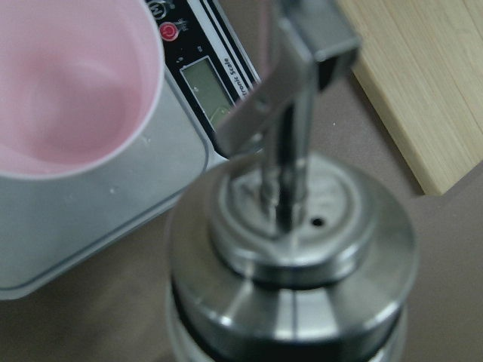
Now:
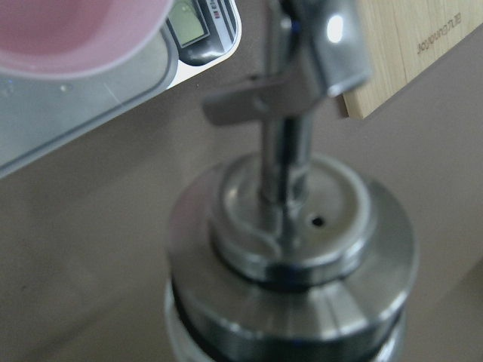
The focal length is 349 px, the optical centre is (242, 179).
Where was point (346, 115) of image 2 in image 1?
[422, 193]
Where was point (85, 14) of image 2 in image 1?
[126, 127]
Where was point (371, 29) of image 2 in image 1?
[429, 100]
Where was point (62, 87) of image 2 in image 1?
[111, 190]
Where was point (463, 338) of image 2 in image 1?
out of view
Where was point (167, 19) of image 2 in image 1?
[208, 122]
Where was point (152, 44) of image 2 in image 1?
[191, 145]
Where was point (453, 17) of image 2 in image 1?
out of view
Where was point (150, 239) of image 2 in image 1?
hidden
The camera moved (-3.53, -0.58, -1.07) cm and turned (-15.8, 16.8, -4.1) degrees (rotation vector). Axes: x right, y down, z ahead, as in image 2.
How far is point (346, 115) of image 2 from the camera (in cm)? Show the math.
In image 1: (422, 193)
Lens distortion: small
Without the rotation = (422, 193) rotated by (15.8, -16.8, 4.1) degrees = (311, 107)
Disparity in x = 311 - 346 = -35 px
Pixels from centre = 311 - 242 = 69 px
Depth = (focal length × move right - pixels from centre × move ahead) / disparity = (349 × (-3.53) - 69 × (-1.07)) / (-35) = (-1231.97 - (-73.83)) / (-35) = -1158.14 / (-35) = 33.1 cm
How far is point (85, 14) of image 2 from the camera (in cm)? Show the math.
In image 1: (126, 127)
Lens distortion: small
Without the rotation = (126, 127) rotated by (15.8, -16.8, 4.1) degrees = (-15, -13)
Disparity in x = -15 - 85 = -100 px
Pixels from centre = -15 - 242 = -257 px
Depth = (focal length × move right - pixels from centre × move ahead) / disparity = (349 × (-3.53) - (-257) × (-1.07)) / (-100) = (-1231.97 - 274.99) / (-100) = -1506.96 / (-100) = 15.1 cm
